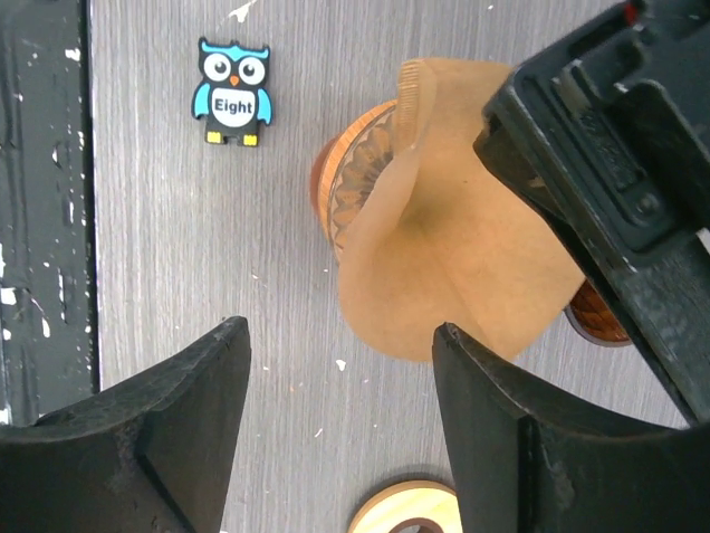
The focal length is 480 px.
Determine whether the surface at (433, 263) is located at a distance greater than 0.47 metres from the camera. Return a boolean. false
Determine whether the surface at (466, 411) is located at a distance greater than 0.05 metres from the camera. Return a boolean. true
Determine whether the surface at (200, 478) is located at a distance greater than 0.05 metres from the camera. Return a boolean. true
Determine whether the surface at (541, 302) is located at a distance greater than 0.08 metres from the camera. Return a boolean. true
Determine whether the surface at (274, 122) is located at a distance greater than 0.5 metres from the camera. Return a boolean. false
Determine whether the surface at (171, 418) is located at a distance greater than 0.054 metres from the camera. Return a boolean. true
